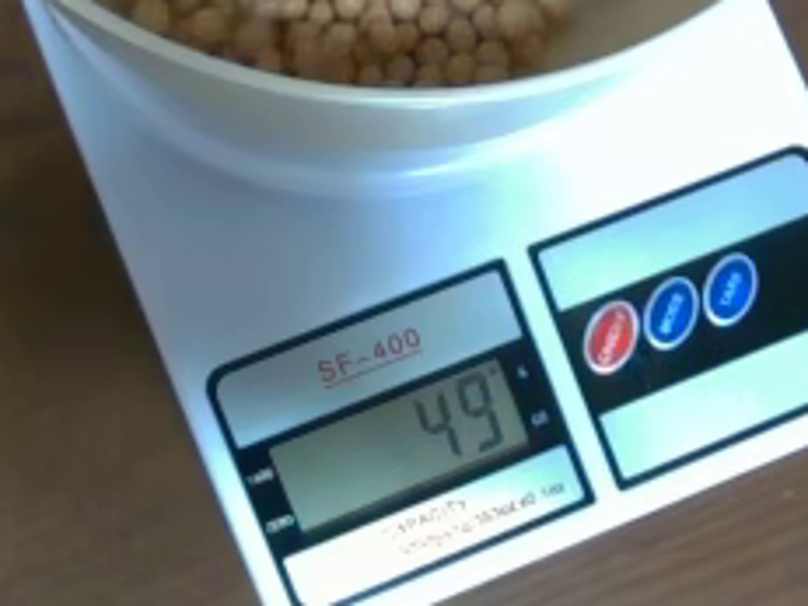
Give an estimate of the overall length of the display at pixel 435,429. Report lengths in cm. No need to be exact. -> 5 cm
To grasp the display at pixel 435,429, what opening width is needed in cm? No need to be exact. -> 2 cm
